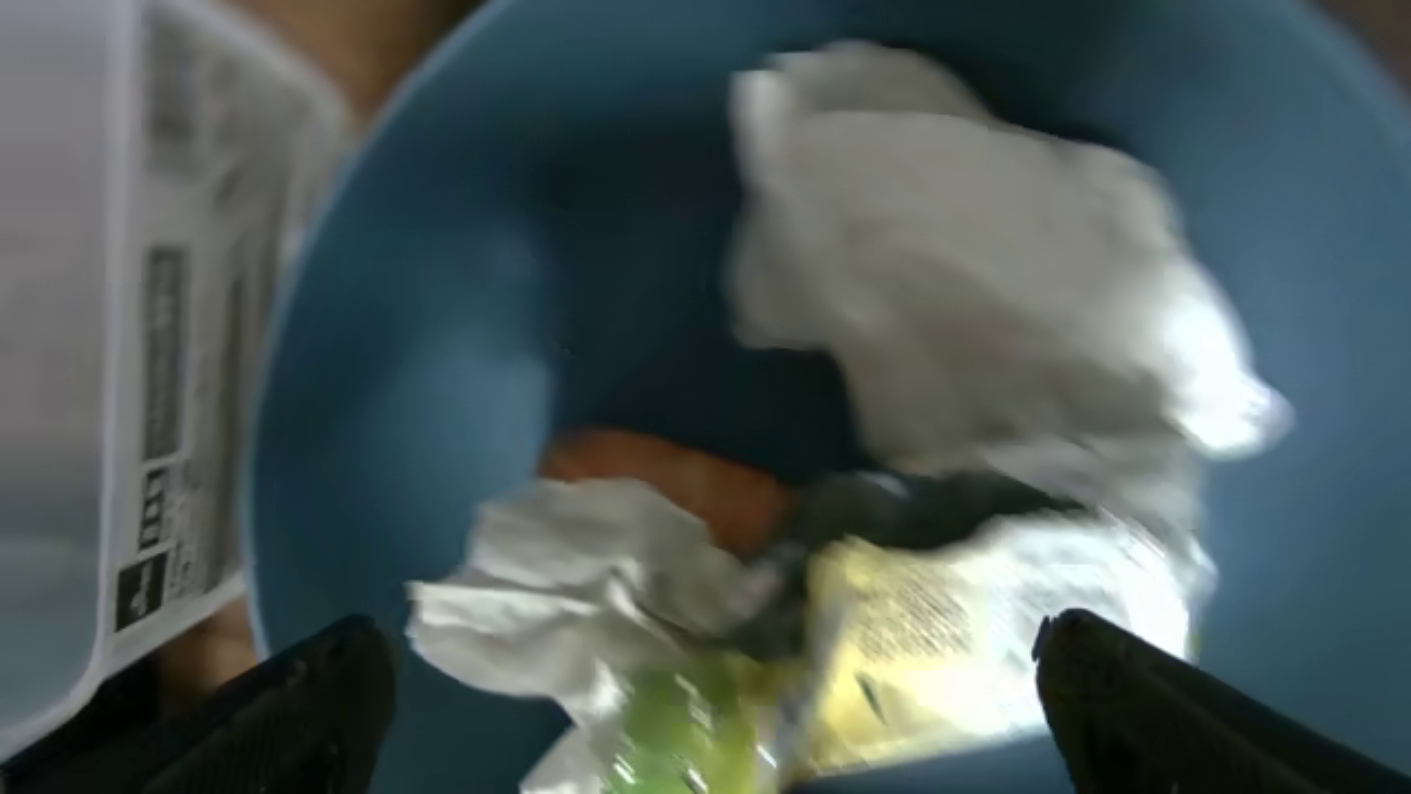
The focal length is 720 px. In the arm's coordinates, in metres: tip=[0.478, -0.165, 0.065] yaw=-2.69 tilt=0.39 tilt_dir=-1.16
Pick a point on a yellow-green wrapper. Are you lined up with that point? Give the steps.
Yellow-green wrapper: pixel (949, 640)
Where the gripper would land: (703, 606)
Gap right in the picture ≈ 0.040 m
Gap up in the picture ≈ -0.006 m
Picture right, in the arm's axes = (cos(yaw), sin(yaw)) = (cos(-2.69), sin(-2.69)) = (-0.900, -0.436)
Picture up, in the arm's axes = (-sin(yaw), cos(yaw)) = (0.436, -0.900)
Move = gap right · picture right + gap up · picture up = 0.040 · (-0.900, -0.436) + (-0.006) · (0.436, -0.900) = (-0.039, -0.012) m
Target = tip + move = (0.478, -0.165) + (-0.039, -0.012) = (0.439, -0.177) m
Length of the move = √((-0.039)² + (-0.012)²) = 0.041 m
Lined up (within 0.02 m)? 0.041 ≥ 0.02, so no
